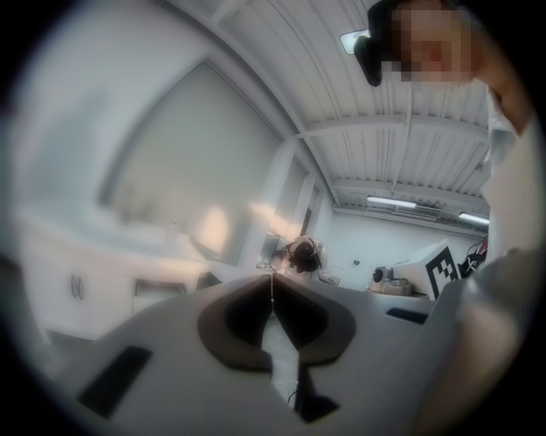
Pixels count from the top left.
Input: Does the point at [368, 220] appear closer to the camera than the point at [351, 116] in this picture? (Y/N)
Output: N
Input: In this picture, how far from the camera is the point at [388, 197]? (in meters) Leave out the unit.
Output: 2.38
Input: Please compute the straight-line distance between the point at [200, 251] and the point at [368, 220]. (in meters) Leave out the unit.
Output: 4.19
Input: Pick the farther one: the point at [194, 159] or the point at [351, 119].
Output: point at [351, 119]
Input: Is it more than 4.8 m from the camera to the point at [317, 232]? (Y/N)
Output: N
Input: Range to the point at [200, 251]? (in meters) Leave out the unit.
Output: 1.16
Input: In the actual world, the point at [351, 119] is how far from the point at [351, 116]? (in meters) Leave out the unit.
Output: 0.09
